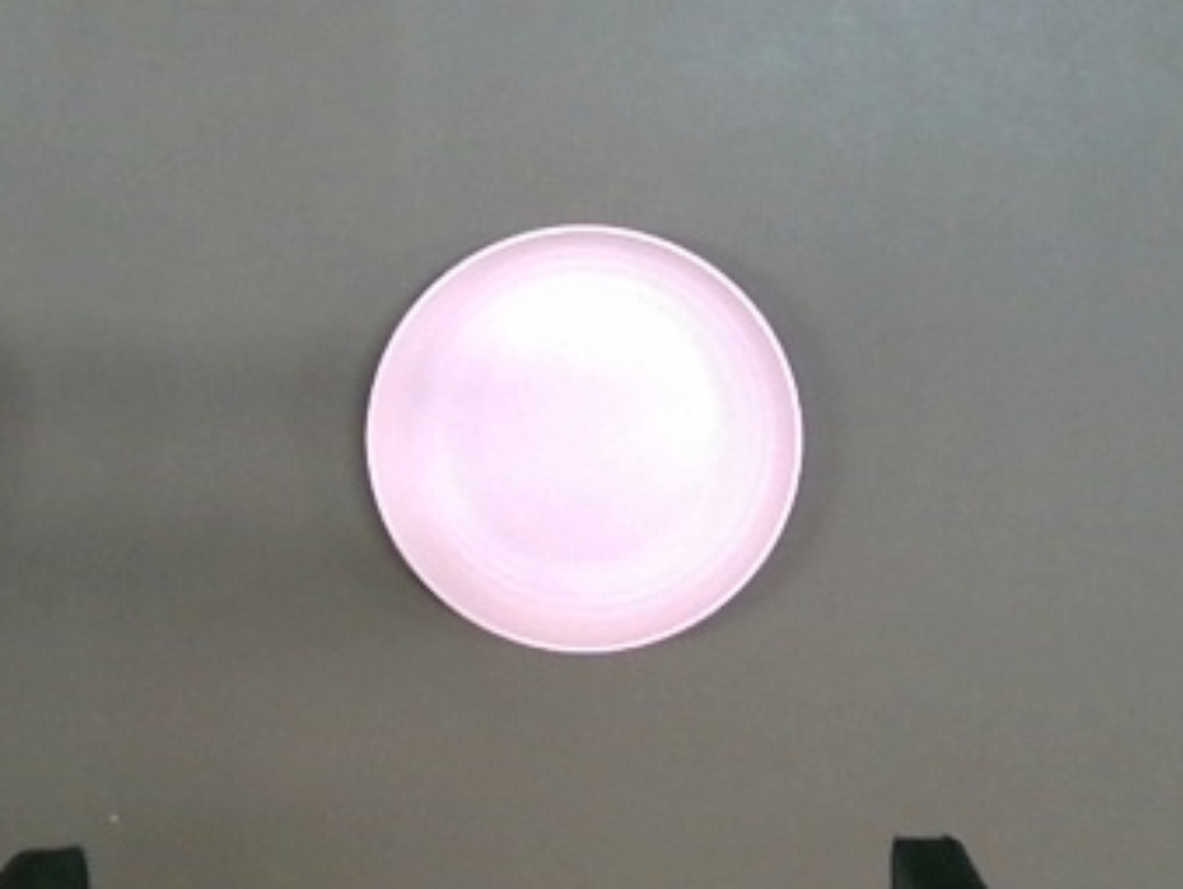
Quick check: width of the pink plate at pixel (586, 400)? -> The pink plate at pixel (586, 400) measures 19.6 cm across.
